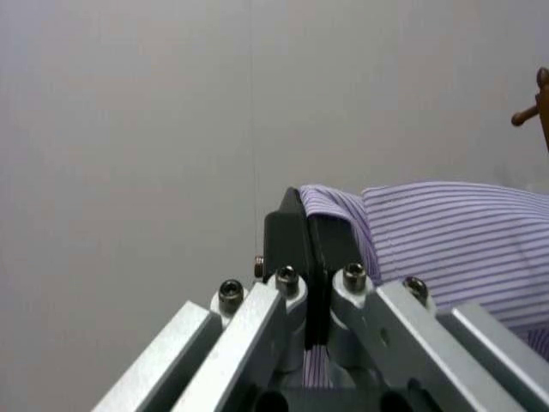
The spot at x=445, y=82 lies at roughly 78.6 centimetres from the camera.
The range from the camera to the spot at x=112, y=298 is 56.6 centimetres.
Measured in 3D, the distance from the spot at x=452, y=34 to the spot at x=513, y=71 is 20.1 centimetres.
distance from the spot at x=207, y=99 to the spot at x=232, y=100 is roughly 6.1 centimetres
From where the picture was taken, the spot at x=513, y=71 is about 81.9 centimetres away.
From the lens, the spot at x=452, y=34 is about 81.4 centimetres away.
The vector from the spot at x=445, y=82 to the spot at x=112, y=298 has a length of 94.0 centimetres.
